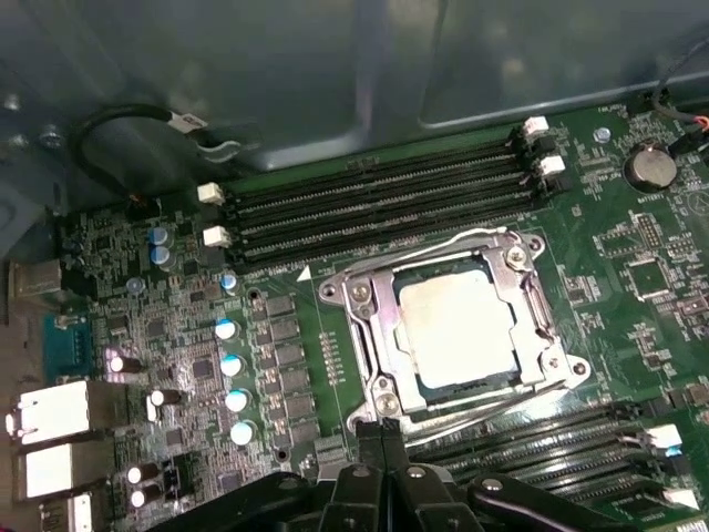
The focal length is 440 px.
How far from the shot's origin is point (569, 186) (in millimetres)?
187

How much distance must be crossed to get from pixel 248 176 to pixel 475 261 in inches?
4.36

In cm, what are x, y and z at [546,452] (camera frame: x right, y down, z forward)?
(7.6, 7.1, 17.1)

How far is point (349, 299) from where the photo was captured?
0.607 ft

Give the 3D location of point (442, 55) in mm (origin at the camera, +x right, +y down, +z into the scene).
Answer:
(34, -80, 163)

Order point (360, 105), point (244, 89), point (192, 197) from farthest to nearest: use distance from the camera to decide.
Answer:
1. point (192, 197)
2. point (360, 105)
3. point (244, 89)

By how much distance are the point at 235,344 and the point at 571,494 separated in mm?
144

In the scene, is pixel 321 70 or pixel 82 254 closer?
pixel 321 70

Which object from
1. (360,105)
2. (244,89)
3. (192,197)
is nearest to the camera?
(244,89)

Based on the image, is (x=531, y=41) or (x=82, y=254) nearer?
(x=531, y=41)

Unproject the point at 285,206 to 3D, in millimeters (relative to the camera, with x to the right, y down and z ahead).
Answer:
(-30, -29, 198)

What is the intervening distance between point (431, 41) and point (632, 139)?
0.125 meters

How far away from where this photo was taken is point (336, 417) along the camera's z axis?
0.176 m

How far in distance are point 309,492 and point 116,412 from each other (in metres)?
0.105

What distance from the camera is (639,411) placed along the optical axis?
165 millimetres

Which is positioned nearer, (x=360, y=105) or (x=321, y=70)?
(x=321, y=70)

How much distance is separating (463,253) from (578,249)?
0.054 meters

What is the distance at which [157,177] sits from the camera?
0.192 meters

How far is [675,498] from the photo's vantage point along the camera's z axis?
0.153 metres

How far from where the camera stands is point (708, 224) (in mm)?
201

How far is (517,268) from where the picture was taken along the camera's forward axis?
7.38 inches

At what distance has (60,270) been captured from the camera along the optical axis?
0.549ft

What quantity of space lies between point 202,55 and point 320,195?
0.078m
